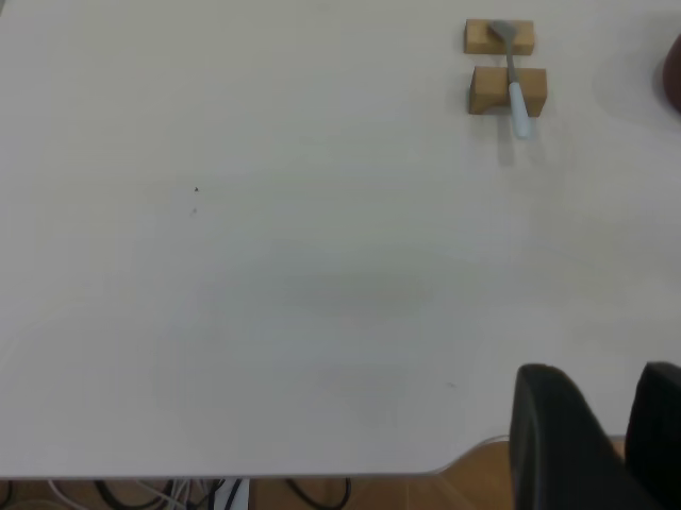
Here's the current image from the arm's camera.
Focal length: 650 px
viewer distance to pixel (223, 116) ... 594 millimetres
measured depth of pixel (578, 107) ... 586 millimetres
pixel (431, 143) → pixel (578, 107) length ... 136 millimetres
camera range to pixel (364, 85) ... 604 millimetres
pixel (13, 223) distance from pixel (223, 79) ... 224 millimetres
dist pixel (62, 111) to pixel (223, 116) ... 148 millimetres
